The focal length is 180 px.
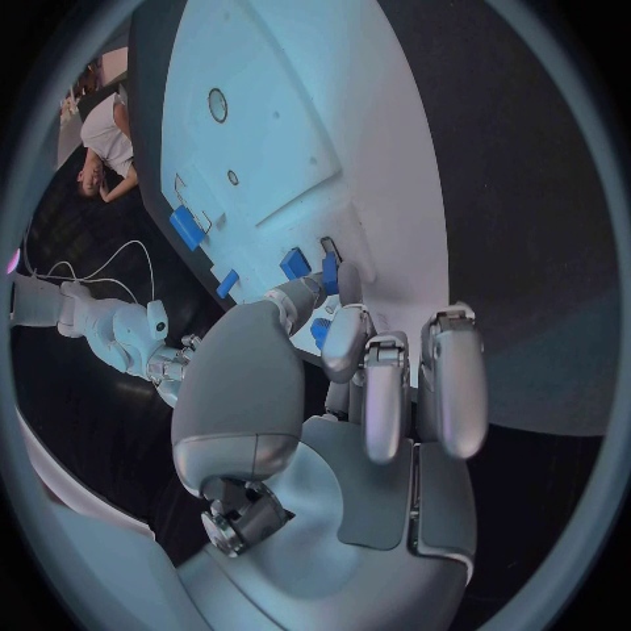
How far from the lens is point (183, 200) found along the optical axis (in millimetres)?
183

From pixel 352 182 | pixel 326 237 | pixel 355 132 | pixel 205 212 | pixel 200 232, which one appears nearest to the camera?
pixel 355 132

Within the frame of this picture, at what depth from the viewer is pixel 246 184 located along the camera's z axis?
12.6 centimetres

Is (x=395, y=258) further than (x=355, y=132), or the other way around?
(x=395, y=258)

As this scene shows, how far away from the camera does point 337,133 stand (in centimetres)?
7.8

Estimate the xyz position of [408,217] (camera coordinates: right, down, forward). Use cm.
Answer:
(5.3, -4.7, 9.2)

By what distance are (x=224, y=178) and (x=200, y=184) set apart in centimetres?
5.1

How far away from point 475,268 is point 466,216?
31mm

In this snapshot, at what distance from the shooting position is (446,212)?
78 mm

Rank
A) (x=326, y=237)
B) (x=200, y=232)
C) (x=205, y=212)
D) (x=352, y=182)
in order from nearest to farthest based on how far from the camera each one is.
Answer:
(x=352, y=182) → (x=326, y=237) → (x=205, y=212) → (x=200, y=232)

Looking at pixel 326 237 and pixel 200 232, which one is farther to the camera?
pixel 200 232

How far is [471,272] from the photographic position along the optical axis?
3.53 inches

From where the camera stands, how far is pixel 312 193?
114 millimetres

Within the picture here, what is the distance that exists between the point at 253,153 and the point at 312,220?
60 millimetres

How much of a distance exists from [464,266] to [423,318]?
54 mm

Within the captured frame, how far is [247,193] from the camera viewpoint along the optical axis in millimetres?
133

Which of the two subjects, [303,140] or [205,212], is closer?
[303,140]

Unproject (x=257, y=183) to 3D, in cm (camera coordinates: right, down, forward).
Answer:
(-4.8, -8.3, 12.0)

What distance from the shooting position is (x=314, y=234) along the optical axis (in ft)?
0.428

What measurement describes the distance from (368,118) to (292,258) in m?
0.101

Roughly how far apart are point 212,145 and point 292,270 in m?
0.118

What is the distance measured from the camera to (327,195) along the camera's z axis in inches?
4.29

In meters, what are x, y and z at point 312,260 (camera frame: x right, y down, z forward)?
(-0.006, -0.038, 0.153)
